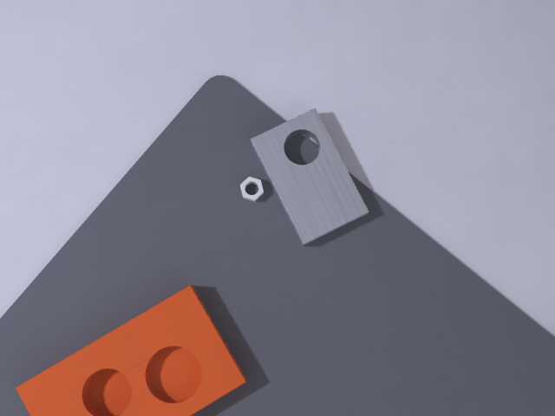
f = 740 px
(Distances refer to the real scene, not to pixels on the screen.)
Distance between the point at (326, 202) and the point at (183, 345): 11.8 centimeters
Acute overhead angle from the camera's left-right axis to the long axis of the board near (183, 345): 31 degrees
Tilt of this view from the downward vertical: 8 degrees
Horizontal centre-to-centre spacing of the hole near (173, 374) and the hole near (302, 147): 15.2 centimeters
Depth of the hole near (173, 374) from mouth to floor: 0.9 centimeters
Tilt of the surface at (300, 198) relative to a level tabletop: 0 degrees
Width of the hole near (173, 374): 3.2 centimeters
